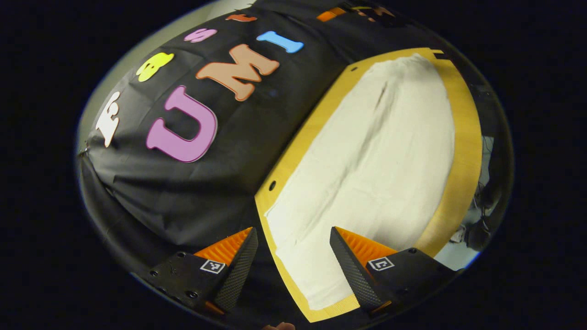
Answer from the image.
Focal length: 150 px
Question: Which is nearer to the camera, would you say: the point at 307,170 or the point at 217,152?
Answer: The point at 307,170

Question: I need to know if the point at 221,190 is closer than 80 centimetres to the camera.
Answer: Yes

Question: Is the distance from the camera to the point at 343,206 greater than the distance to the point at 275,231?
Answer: No

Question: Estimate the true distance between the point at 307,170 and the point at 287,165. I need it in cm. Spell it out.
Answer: Nineteen centimetres

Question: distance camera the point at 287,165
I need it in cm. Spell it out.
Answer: Sixty-three centimetres

